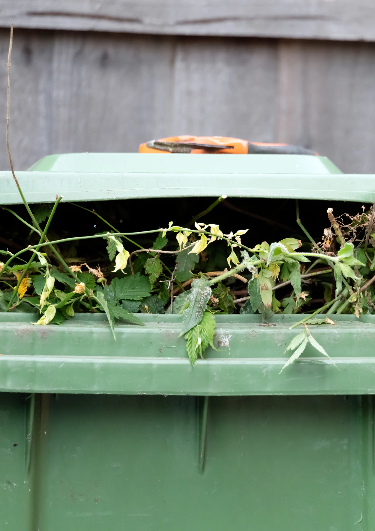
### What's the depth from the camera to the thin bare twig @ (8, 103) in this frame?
624 mm

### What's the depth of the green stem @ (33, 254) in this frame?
663 mm

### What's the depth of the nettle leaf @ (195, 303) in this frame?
657 mm

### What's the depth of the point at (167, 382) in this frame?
629 mm

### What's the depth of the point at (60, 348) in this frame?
641 mm

